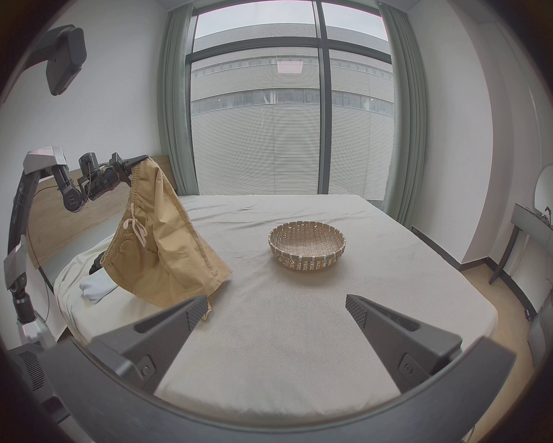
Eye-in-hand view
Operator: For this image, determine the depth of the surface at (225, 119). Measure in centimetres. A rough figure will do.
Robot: Maybe 131 centimetres.
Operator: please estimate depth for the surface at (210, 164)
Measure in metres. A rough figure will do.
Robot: About 1.48 metres.
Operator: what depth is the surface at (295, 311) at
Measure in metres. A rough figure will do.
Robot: I'd say 0.34 metres.
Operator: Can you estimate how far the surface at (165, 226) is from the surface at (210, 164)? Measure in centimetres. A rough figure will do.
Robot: That's roughly 139 centimetres.
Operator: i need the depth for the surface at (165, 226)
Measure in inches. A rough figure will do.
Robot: Roughly 13 inches.
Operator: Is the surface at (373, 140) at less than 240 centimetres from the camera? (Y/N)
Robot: Y
